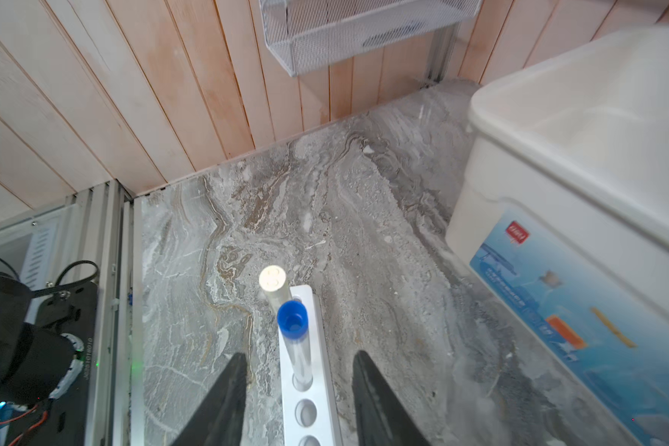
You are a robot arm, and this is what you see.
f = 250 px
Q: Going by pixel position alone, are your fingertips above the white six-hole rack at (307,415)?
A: yes
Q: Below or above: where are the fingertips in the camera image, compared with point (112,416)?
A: above
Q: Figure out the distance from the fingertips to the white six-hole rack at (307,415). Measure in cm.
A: 14.0 cm
